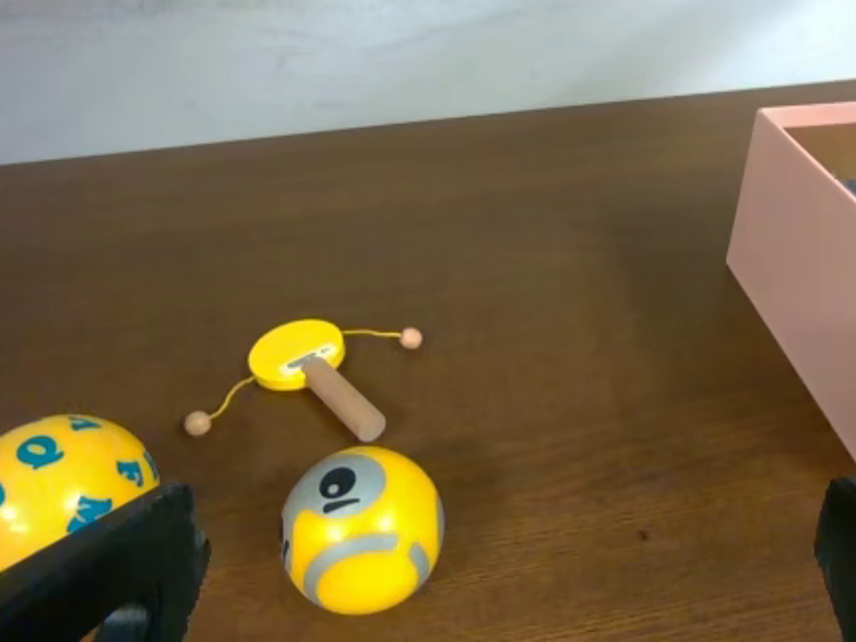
fingertip-to-yellow ball at pixel [64, 469] distance:
20.3 cm
